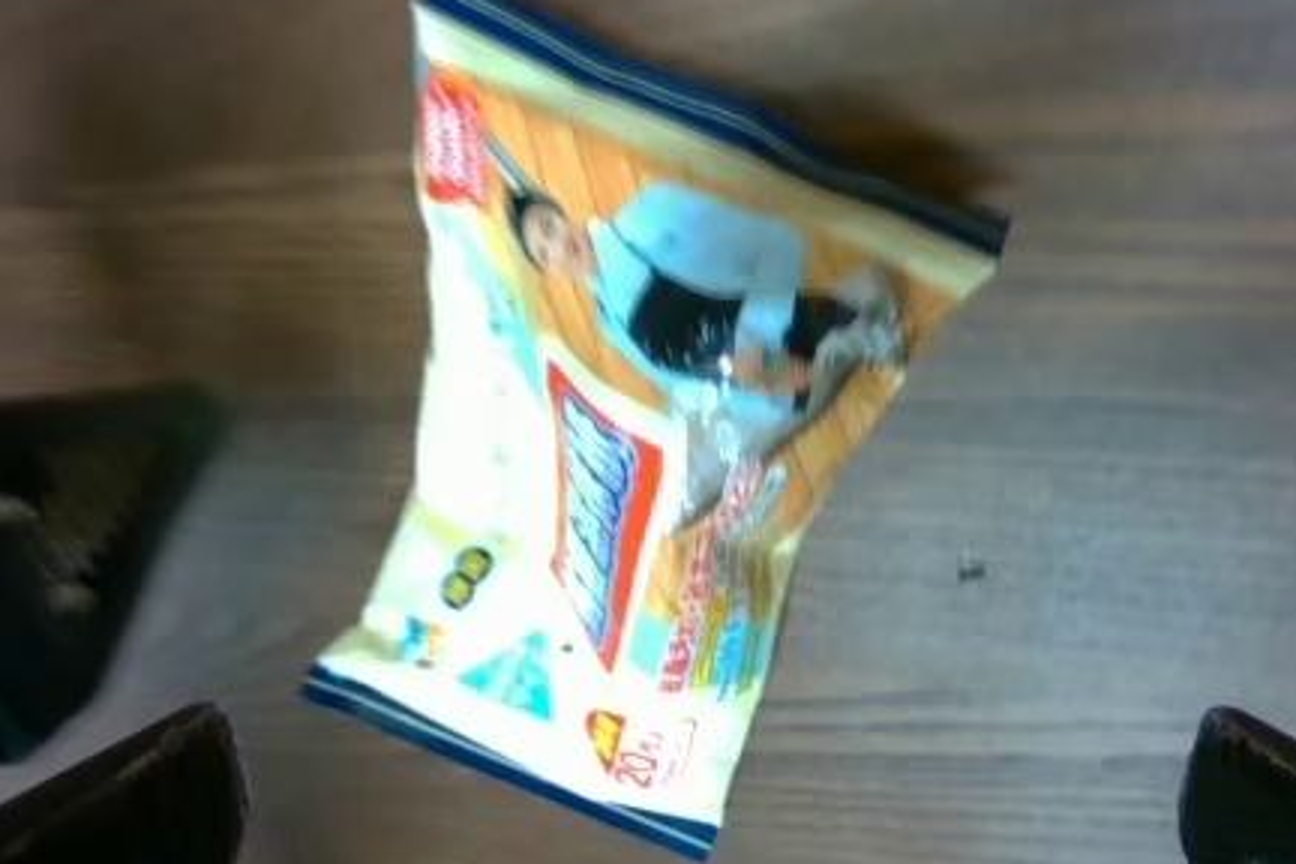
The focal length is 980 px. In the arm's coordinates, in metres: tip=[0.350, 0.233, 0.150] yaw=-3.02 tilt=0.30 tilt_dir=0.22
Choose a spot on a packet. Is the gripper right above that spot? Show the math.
Packet: pixel (694, 283)
Where the gripper would land: (891, 318)
Offset right in the image ≈ -0.039 m
Offset up in the image ≈ 0.008 m
Image right, in the arm's axes = (cos(yaw), sin(yaw)) = (cos(-3.02), sin(-3.02)) = (-0.993, -0.121)
Image up, in the arm's axes = (-sin(yaw), cos(yaw)) = (0.121, -0.993)
Move = offset right × image right + offset up × image up = -0.039 × (-0.993, -0.121) + 0.008 × (0.121, -0.993) = (0.040, -0.003) m
New position = tip + move = (0.350, 0.233) + (0.040, -0.003) = (0.390, 0.230) m
Distance to move = √(0.040² + (-0.003)²) = 0.040 m
Lined up (within 0.02 m)? 0.040 ≥ 0.02, so no
